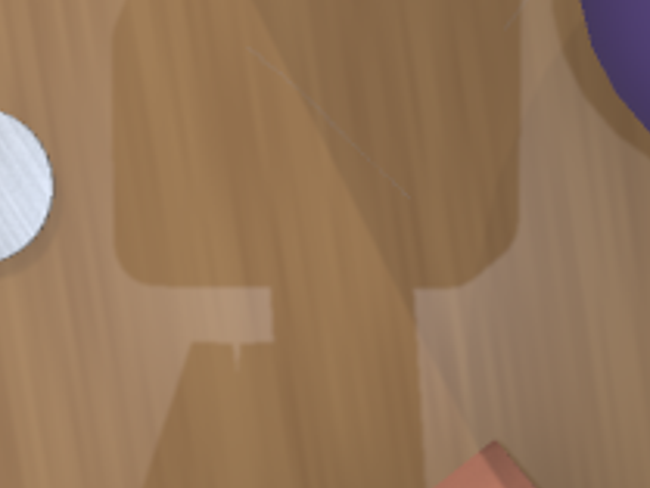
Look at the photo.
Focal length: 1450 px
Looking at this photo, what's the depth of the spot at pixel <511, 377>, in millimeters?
208 millimetres
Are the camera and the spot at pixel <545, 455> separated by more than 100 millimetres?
Yes
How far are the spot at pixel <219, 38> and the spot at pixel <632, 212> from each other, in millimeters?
62 millimetres
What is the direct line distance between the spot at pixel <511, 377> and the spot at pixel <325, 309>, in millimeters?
28 millimetres
